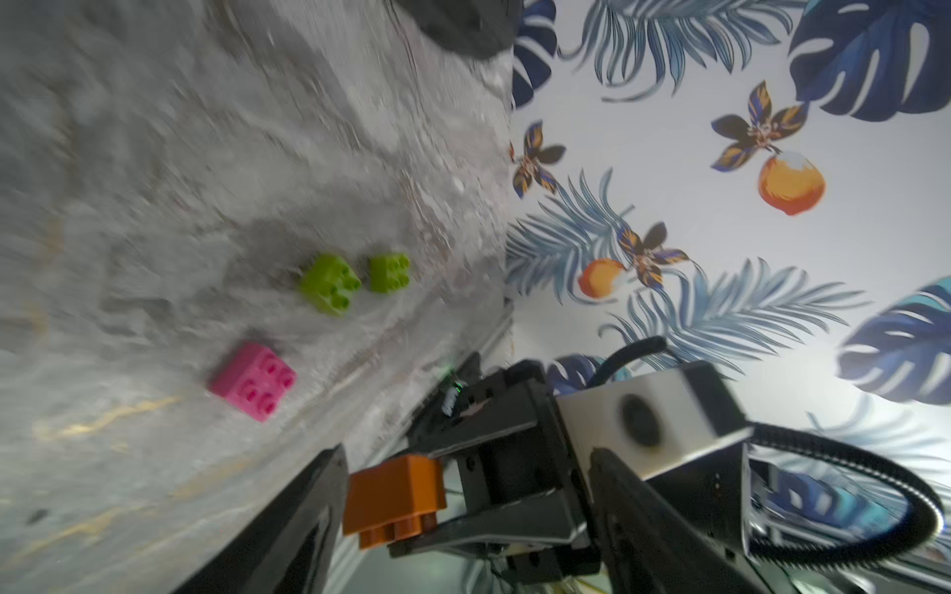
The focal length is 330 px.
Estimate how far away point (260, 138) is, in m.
0.191
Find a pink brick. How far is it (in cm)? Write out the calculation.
Location: (255, 380)
Edge pixels: (230, 363), (280, 399)
Apparent size = sqrt((280 - 230)^2 + (399 - 363)^2) = 62 px
Physical size: about 3.7 cm
Distance = focal length * physical size / apparent size = 330 * 3.7 / 62 = 19.7 cm
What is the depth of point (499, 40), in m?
0.339
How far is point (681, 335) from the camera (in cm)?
60.6
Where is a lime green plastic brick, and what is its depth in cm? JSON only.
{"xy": [328, 283], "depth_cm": 23.0}
